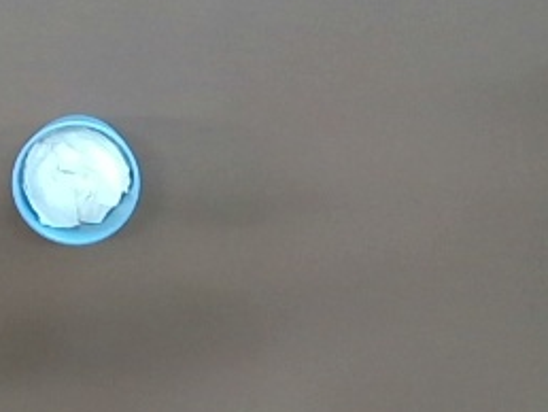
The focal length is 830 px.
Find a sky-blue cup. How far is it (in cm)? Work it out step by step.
Location: (86, 234)
Endpoints: (32, 227), (122, 137)
Size in the image = sqrt((122 - 32)^2 + (227 - 137)^2) = 127 px
Real size ≈ 8.2 cm
Depth = focal length * real size / size in the image = 830 * 8.2 / 127 = 53.6 cm
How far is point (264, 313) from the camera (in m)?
0.66
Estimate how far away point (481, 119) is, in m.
0.63
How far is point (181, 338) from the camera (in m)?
0.66
